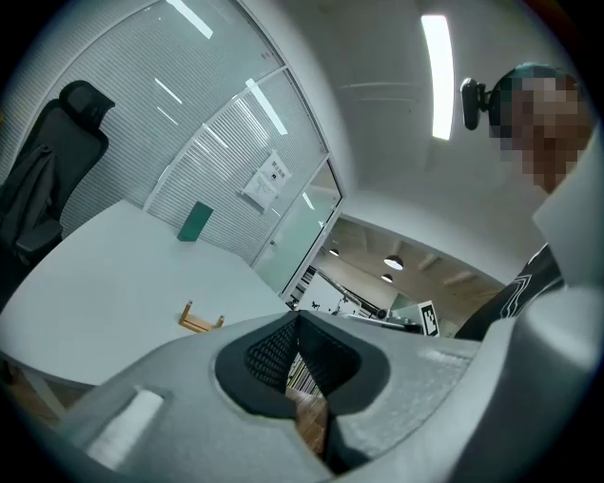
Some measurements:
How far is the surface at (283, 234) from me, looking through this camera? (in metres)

1.800

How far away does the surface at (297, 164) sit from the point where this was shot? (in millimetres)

1427

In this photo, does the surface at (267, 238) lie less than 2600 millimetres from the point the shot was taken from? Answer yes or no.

Yes.

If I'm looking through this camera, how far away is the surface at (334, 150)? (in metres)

1.733

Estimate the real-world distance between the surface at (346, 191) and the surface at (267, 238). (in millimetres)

1636

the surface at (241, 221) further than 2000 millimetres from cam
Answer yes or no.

No.

